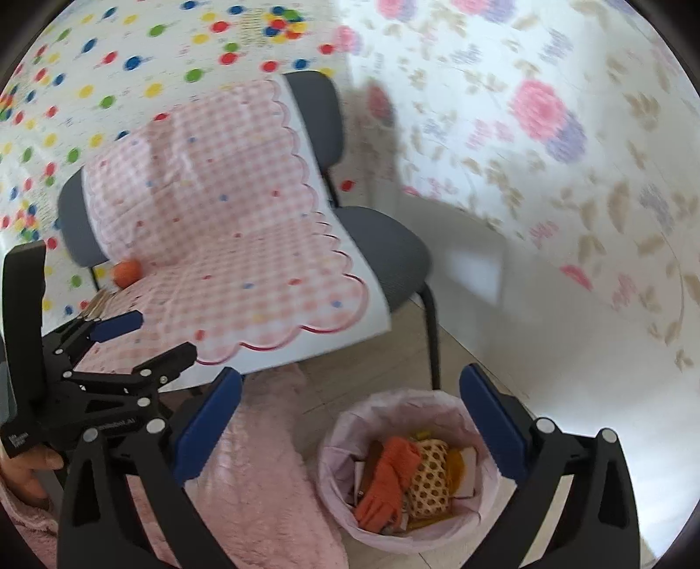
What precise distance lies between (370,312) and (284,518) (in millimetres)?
268

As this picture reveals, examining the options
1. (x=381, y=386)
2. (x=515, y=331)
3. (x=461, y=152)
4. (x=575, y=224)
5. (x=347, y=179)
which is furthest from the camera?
(x=347, y=179)

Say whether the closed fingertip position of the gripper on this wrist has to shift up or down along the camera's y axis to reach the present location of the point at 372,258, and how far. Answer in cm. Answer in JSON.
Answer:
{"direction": "up", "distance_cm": 8.9}

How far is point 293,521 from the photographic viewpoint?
0.714ft

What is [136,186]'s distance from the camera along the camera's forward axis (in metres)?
0.429

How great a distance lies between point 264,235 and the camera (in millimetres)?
543

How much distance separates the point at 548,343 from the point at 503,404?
0.550m

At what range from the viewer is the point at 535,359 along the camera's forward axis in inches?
20.18

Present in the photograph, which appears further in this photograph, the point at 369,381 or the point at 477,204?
the point at 369,381

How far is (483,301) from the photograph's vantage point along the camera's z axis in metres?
0.631

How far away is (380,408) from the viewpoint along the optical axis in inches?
16.34

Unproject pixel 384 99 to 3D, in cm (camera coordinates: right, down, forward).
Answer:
(9.8, -54.9, 60.7)

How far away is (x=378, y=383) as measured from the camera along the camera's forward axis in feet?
2.462

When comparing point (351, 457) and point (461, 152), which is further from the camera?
point (461, 152)

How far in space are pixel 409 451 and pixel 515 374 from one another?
41.0cm

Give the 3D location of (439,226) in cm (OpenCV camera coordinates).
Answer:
(24.0, -18.3, 67.4)

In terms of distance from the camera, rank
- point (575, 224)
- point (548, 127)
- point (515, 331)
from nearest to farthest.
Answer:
point (548, 127) → point (575, 224) → point (515, 331)

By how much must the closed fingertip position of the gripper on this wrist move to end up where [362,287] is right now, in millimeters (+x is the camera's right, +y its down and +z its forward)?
(14, -46, 204)

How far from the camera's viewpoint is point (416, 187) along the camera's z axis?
0.688 m

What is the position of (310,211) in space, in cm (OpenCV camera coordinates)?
(-8.8, -18.9, 58.5)

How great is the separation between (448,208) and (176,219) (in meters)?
0.651

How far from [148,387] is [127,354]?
0.275 meters

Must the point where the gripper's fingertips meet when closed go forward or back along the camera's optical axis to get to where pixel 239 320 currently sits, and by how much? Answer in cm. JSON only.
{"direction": "forward", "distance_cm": 19.2}

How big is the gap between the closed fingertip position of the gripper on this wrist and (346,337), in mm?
183

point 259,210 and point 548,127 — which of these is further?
point 259,210

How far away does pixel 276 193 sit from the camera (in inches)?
22.02

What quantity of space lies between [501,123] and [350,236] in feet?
1.187
